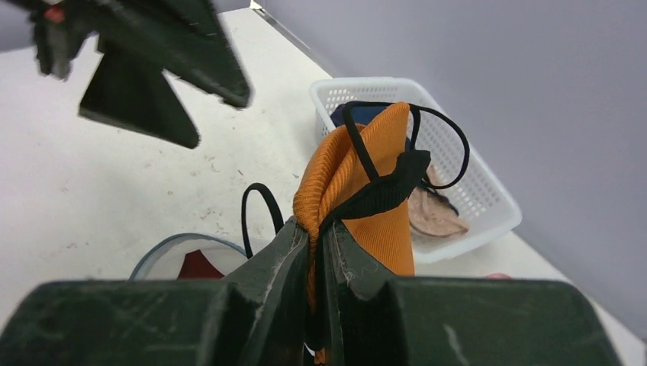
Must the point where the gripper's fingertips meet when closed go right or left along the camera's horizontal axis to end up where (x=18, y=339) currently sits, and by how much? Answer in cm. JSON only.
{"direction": "left", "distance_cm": 2.5}

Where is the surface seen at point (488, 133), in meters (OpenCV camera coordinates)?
(0.322, -0.095, 0.633)

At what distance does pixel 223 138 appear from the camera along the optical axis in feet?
1.847

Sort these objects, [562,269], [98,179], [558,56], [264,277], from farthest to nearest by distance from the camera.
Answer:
[562,269] > [558,56] > [98,179] > [264,277]

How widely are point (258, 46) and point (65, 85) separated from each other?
382mm

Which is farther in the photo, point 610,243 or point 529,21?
point 610,243

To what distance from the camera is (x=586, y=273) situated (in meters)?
0.636

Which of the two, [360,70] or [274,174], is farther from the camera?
[360,70]

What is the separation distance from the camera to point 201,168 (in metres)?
0.513

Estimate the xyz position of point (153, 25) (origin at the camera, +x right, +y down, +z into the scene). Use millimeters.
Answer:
(-74, -69, 144)

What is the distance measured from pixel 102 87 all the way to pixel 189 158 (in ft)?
1.015

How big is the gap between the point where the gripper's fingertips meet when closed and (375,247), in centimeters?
3.5

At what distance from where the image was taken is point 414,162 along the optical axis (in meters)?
0.171

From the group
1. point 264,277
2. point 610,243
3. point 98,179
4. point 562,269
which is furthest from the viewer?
point 562,269

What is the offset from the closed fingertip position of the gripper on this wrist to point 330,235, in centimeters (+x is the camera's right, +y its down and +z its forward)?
(0.6, 0.0, -3.4)

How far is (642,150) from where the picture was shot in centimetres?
49.4

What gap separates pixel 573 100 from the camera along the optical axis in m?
0.520

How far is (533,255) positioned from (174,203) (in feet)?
2.148

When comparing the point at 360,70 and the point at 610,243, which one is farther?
the point at 360,70

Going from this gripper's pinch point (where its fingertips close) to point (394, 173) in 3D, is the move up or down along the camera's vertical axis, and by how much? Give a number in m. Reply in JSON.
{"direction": "up", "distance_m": 0.022}

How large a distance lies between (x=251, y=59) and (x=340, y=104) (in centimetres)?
24.5

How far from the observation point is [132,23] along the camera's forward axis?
5.33 inches

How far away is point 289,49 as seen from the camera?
0.783 meters

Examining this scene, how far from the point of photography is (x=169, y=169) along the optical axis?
1.628 ft

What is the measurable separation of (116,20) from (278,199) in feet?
1.326

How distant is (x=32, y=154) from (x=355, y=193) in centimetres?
50.8

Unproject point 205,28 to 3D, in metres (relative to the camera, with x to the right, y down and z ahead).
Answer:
(-0.057, -0.076, 0.163)
